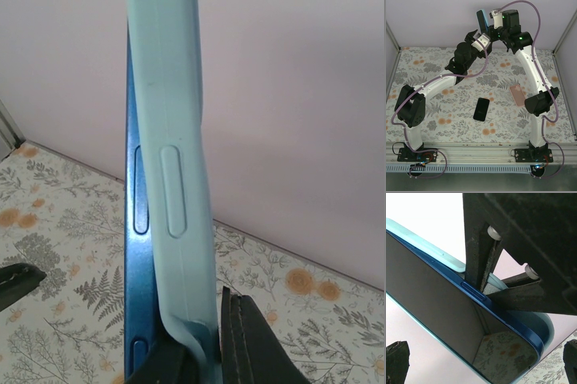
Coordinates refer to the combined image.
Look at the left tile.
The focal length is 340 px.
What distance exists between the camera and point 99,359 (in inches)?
17.42

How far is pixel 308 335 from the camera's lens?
430 millimetres

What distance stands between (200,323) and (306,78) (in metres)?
0.284

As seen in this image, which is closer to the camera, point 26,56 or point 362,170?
point 362,170

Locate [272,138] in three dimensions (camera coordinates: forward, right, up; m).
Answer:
(0.376, 0.089, 0.059)

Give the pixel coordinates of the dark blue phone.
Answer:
[137, 240]

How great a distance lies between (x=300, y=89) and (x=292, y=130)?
5.0 centimetres

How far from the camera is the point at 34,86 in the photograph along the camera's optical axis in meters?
0.581

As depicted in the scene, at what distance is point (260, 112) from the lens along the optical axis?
35.8 centimetres

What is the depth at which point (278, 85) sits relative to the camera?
0.323 m

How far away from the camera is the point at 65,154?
0.702 m

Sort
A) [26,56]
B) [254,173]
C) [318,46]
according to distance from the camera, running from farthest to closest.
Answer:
[26,56]
[254,173]
[318,46]

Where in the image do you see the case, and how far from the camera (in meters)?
(170, 160), 0.065 meters

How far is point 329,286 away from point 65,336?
36.5 cm

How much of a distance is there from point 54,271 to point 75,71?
0.296 metres

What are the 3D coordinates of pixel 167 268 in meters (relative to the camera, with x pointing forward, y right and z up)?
(0.067, -0.005, -0.015)

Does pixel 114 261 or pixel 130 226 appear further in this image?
pixel 114 261

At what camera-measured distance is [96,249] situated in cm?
54.7

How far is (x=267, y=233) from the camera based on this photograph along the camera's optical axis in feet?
1.682
